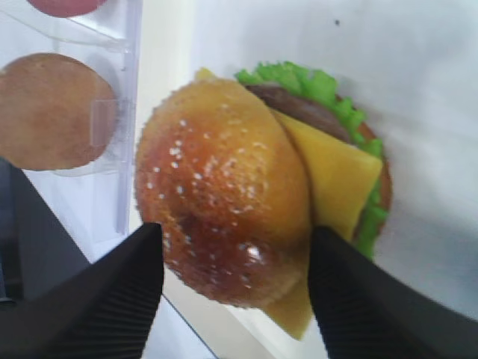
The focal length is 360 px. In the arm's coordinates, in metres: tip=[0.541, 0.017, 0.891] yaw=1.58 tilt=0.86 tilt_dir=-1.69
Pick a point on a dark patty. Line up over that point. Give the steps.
Dark patty: pixel (295, 108)
Where the gripper would land: (239, 243)
Error right in the image ≈ -0.004 m
Error up in the image ≈ 0.043 m
Image right, in the arm's axes = (cos(yaw), sin(yaw)) = (cos(1.58), sin(1.58)) = (-0.009, 1.000)
Image up, in the arm's axes = (-sin(yaw), cos(yaw)) = (-1.000, -0.009)
Move = error right · image right + error up · image up = -0.004 · (-0.009, 1.000) + 0.043 · (-1.000, -0.009) = (-0.043, -0.004) m
New position = tip + move = (0.541, 0.017) + (-0.043, -0.004) = (0.498, 0.013) m
Distance to move = √((-0.043)² + (-0.004)²) = 0.043 m
Lined up before moving (within 0.02 m)? 0.043 ≥ 0.02, so no
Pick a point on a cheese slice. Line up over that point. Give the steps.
Cheese slice: pixel (328, 175)
Where the gripper would land: (239, 243)
Error right in the image ≈ 0.016 m
Error up in the image ≈ 0.023 m
Image right, in the arm's axes = (cos(yaw), sin(yaw)) = (cos(1.58), sin(1.58)) = (-0.009, 1.000)
Image up, in the arm's axes = (-sin(yaw), cos(yaw)) = (-1.000, -0.009)
Move = error right · image right + error up · image up = 0.016 · (-0.009, 1.000) + 0.023 · (-1.000, -0.009) = (-0.023, 0.016) m
New position = tip + move = (0.541, 0.017) + (-0.023, 0.016) = (0.518, 0.033) m
Distance to move = √((-0.023)² + 0.016²) = 0.028 m
Lined up before moving (within 0.02 m)? 0.028 ≥ 0.02, so no
